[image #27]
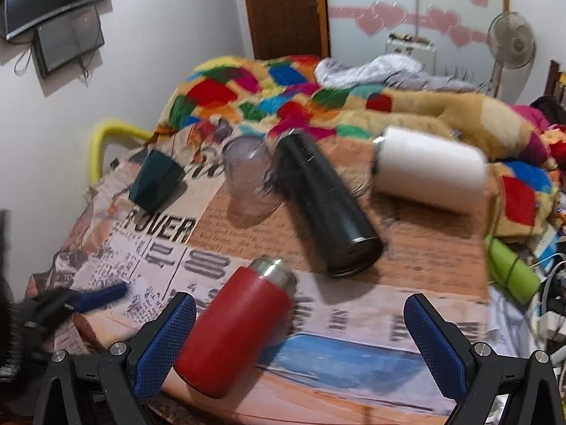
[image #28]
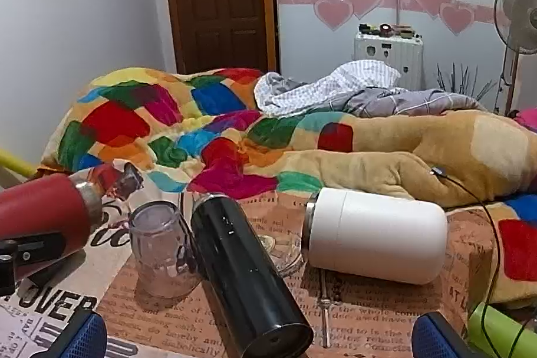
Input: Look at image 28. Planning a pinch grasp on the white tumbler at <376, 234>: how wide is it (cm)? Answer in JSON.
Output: {"result_cm": 8.1}
